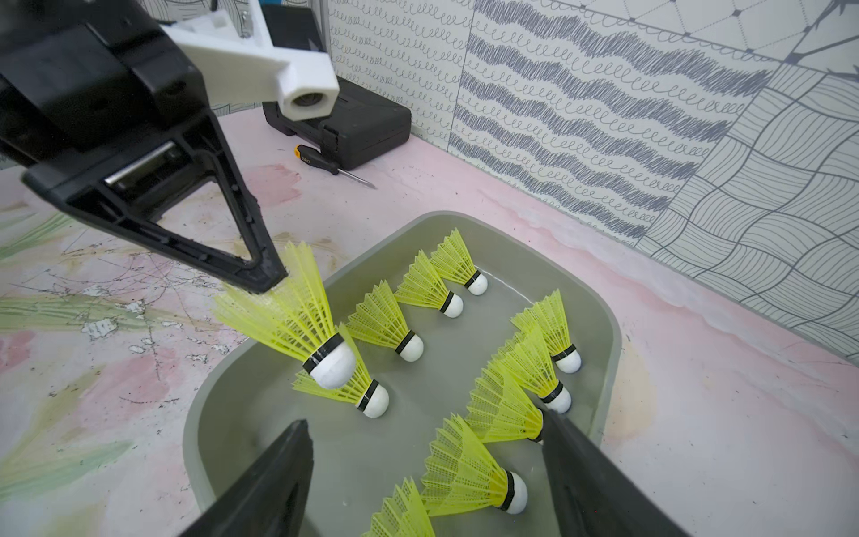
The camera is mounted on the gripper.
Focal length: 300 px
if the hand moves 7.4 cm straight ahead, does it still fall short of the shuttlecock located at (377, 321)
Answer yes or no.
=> yes
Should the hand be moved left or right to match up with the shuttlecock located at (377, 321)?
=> left
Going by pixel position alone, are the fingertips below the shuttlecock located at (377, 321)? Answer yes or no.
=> yes
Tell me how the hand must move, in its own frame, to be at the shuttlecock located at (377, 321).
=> left 4.9 cm, then down 9.1 cm, then forward 17.6 cm
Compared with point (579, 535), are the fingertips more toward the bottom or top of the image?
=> top
